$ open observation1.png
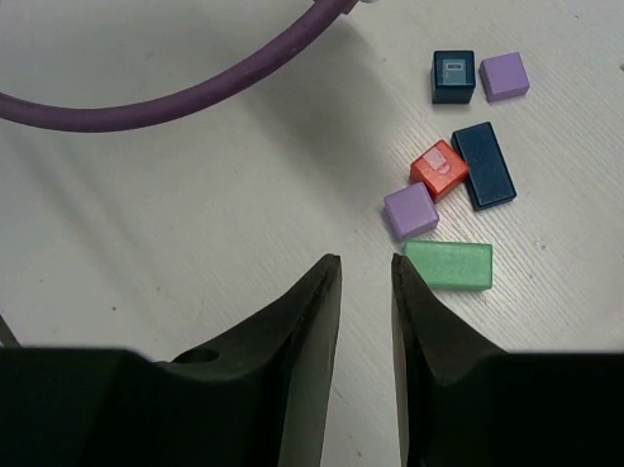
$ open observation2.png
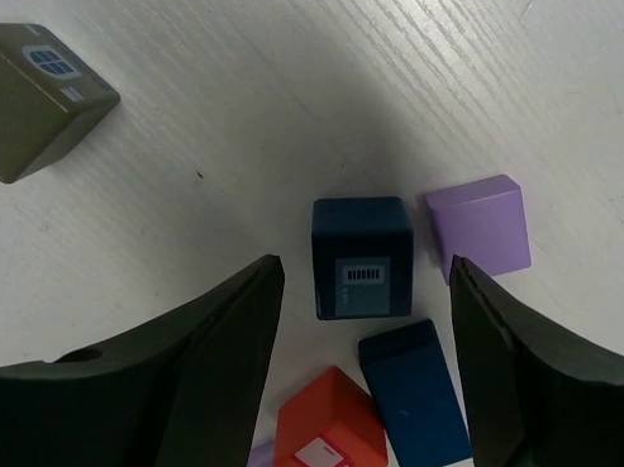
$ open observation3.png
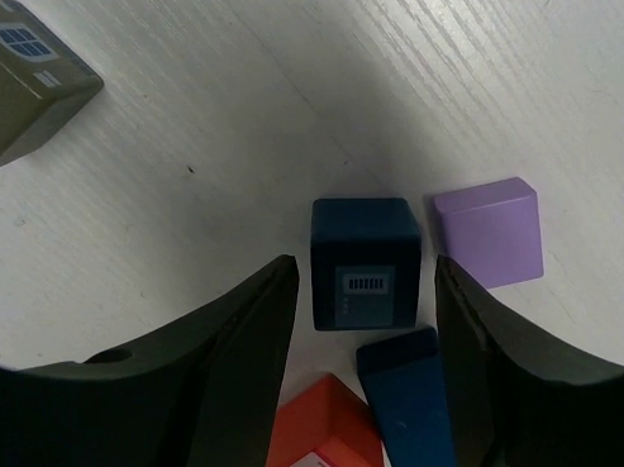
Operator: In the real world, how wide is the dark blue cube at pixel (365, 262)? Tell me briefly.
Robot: Around 2.9 centimetres across.
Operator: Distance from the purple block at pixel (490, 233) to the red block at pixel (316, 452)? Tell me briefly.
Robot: It's about 8.8 centimetres.
